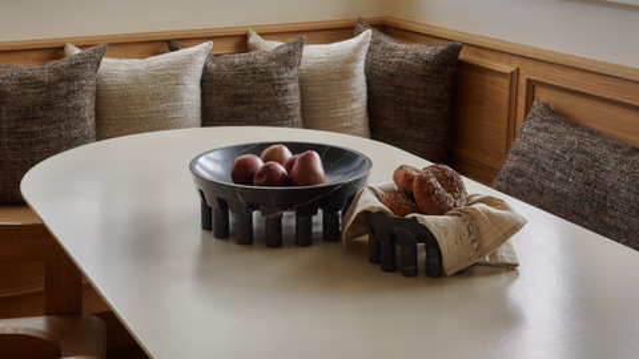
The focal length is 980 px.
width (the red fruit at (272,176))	7 centimeters
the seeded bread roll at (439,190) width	10 centimeters
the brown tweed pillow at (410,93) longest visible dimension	57 centimeters
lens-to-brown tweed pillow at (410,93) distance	350 centimeters
